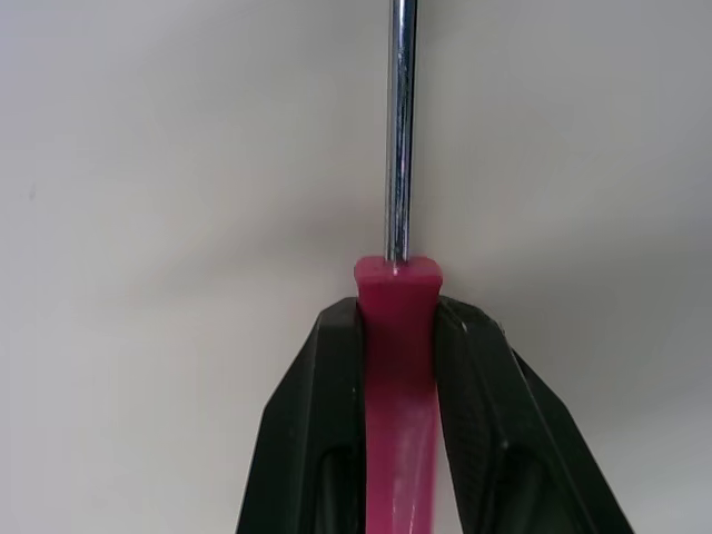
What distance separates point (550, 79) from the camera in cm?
9.1

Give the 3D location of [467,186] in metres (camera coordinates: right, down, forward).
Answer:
(0.024, -0.018, 0.097)

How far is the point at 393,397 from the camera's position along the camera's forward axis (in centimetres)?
9.6

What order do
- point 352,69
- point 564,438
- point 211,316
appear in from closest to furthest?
point 564,438 → point 352,69 → point 211,316

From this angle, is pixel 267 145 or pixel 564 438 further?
pixel 267 145

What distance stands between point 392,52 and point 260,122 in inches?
1.28

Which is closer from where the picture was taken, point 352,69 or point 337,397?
point 337,397

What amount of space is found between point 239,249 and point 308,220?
20 millimetres

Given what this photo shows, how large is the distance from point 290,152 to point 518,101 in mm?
50

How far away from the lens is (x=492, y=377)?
6.6 centimetres

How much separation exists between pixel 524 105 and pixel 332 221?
0.05 meters

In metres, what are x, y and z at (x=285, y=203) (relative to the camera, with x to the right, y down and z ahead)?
(-0.018, -0.015, 0.103)

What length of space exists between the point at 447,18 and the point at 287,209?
0.05 meters

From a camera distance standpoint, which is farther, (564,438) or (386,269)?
(386,269)

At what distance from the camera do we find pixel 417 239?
3.95 inches

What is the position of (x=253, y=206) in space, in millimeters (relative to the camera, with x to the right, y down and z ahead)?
(-26, -14, 105)

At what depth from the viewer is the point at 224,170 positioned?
104 mm

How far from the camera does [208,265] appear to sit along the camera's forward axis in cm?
11.1

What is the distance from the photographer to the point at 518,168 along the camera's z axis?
96 mm

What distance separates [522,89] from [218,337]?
9.5cm

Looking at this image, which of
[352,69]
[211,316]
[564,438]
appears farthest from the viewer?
[211,316]

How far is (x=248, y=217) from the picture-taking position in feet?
0.35

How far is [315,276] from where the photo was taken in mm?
106
